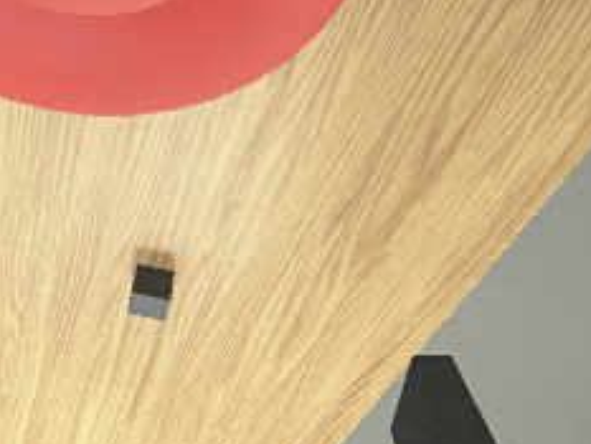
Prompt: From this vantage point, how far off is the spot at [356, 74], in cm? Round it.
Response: Roughly 40 centimeters

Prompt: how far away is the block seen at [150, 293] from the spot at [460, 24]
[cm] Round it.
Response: Roughly 23 centimeters

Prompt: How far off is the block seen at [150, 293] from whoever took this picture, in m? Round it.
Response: Roughly 0.50 meters

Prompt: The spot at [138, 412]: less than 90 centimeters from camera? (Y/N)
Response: Y

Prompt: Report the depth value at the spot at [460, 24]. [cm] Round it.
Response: Roughly 38 centimeters

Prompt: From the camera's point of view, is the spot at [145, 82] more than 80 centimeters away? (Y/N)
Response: N

